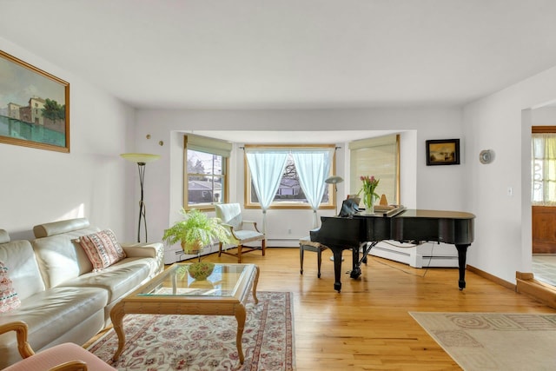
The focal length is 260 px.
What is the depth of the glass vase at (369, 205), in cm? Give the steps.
Edge pixels: (369, 193), (369, 214)
True span ≈ 26.5 cm
Span in pixels = 214 - 193 = 21 px
Depth = focal length * true span / span in pixels = 260 * 26.5 / 21 = 328.1 cm
